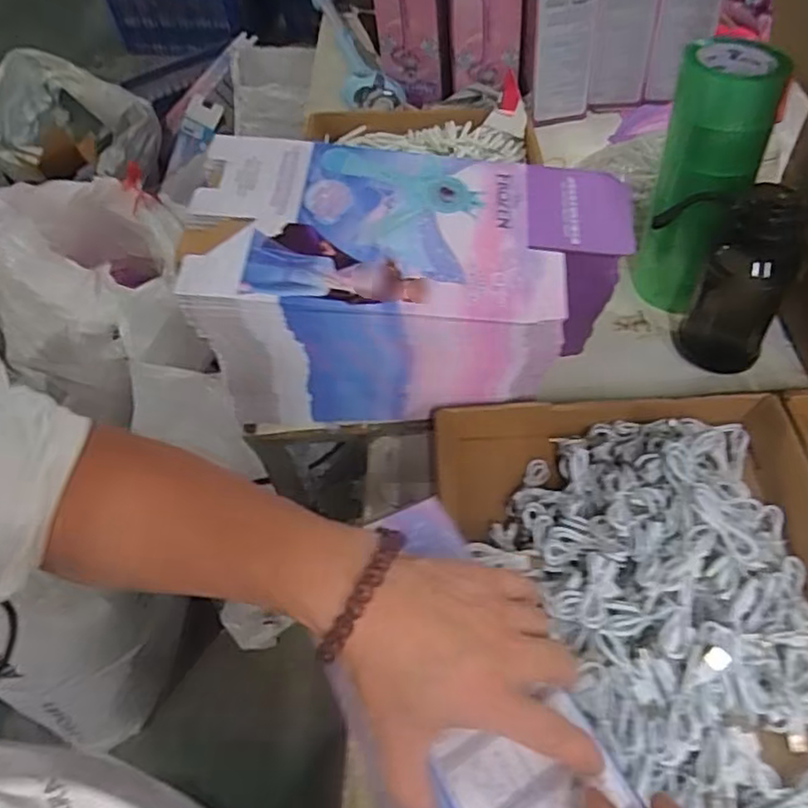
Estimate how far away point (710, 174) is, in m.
0.718
